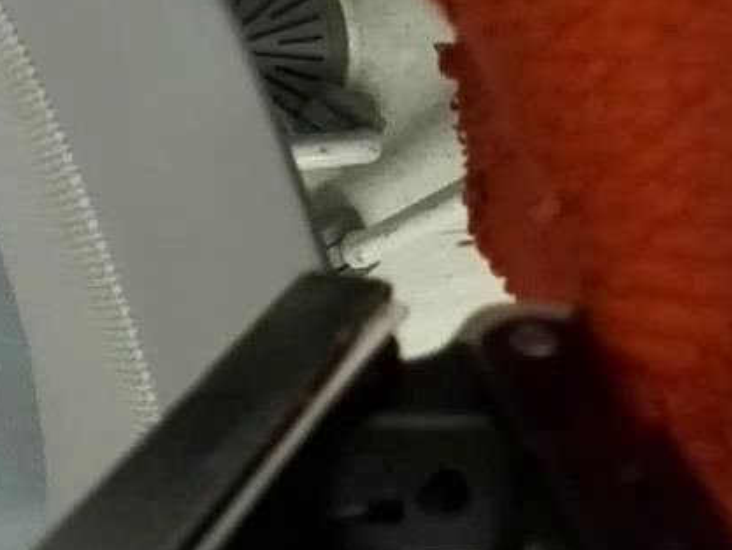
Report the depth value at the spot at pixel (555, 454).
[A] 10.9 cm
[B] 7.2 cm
A
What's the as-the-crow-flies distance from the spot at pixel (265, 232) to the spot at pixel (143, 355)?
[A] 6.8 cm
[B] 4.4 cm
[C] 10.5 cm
B
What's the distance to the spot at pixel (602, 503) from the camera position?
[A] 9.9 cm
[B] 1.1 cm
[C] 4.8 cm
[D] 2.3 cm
A
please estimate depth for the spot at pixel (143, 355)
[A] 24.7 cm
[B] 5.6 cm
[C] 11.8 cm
A
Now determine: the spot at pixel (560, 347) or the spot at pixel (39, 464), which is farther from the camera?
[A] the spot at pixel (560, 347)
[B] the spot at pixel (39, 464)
B
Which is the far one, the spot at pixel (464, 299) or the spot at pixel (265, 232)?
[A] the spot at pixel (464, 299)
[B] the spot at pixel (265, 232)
A
